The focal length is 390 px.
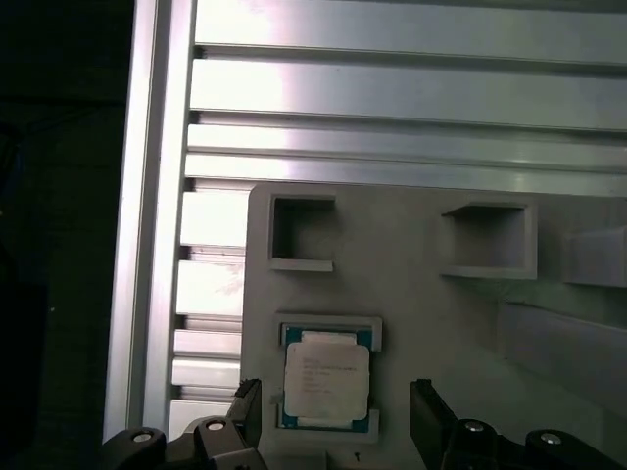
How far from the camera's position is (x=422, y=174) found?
22.5 centimetres

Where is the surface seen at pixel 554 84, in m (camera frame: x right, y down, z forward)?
(0.142, -0.091, 0.225)

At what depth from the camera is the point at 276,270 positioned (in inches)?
8.54

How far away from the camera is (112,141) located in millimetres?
1072

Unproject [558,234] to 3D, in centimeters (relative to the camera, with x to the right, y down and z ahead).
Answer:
(13.8, -0.3, 21.6)

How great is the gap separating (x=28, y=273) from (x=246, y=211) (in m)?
1.13

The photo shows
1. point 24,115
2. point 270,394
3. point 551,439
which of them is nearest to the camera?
point 551,439

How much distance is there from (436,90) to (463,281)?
11.2cm

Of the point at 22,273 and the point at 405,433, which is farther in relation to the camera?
the point at 22,273

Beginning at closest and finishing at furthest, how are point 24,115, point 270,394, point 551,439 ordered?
point 551,439
point 270,394
point 24,115

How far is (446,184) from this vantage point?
224mm

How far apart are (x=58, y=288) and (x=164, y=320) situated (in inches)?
41.11

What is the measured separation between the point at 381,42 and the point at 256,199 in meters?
0.12

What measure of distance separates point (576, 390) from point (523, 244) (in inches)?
2.51

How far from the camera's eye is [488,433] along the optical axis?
10.7 cm

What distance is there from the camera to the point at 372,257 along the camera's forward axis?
21.7 centimetres

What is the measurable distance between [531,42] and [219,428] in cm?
25.8

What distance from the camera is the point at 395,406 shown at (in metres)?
0.21

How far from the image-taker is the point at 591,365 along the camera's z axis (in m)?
0.14

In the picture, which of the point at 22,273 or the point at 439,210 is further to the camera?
the point at 22,273

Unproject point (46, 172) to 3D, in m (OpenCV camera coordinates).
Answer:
(-0.744, -0.189, 1.075)

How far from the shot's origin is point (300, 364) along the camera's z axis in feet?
0.65

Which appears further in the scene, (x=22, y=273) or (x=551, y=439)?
(x=22, y=273)
